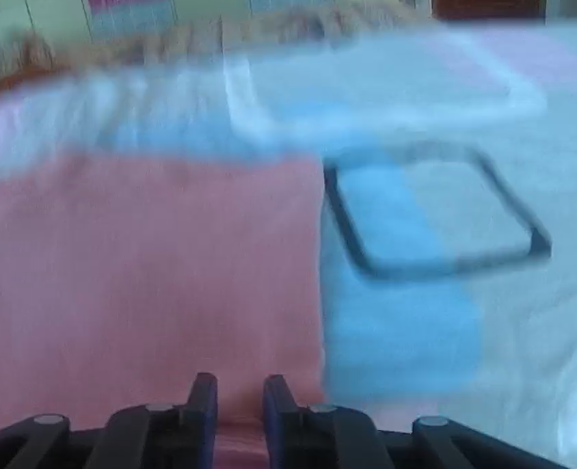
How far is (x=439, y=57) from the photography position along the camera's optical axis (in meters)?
0.441

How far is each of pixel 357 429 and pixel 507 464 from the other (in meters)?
0.028

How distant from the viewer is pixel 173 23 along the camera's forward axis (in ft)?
7.414

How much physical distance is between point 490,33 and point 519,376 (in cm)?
43.1

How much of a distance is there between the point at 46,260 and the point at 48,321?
0.050 meters

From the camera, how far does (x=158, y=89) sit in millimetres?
440

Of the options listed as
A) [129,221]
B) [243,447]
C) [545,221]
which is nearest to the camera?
[243,447]

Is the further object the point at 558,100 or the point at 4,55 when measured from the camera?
the point at 4,55

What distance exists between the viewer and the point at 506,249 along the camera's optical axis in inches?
9.40

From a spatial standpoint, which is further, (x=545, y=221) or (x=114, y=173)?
(x=114, y=173)

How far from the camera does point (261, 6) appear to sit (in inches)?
89.64

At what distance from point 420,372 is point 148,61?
4.994ft

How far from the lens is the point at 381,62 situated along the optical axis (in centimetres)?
43.7

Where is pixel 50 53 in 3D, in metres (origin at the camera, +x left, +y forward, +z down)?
(0.854, 1.644, -0.680)

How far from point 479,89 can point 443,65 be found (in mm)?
58

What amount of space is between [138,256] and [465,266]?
0.164 meters

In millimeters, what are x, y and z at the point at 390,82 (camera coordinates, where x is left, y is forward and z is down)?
(-85, 402, -125)

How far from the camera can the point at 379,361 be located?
196 millimetres

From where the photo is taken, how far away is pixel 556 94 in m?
0.370

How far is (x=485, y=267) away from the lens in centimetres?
23.0

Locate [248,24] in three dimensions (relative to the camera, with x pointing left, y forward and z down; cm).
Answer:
(13.1, 170.8, -74.9)

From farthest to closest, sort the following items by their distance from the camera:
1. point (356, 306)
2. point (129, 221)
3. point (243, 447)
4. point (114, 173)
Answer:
point (114, 173), point (129, 221), point (356, 306), point (243, 447)

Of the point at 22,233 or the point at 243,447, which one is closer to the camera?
the point at 243,447
